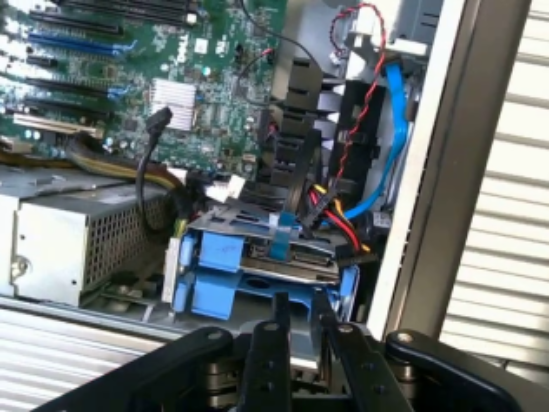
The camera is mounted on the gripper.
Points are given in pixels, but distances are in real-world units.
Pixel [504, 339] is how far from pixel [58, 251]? ~45.4 centimeters.
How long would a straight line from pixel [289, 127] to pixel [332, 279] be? ~12.1 centimeters.
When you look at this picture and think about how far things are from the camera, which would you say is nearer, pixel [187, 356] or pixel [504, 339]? Pixel [187, 356].
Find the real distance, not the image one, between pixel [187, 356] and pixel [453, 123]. ~17.6 centimeters.
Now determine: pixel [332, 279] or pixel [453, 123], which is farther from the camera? Pixel [332, 279].
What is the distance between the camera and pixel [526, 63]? ~33.8 centimeters.
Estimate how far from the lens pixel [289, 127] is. ~26.5 centimeters.
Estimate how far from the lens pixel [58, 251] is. ~21.3 centimeters.
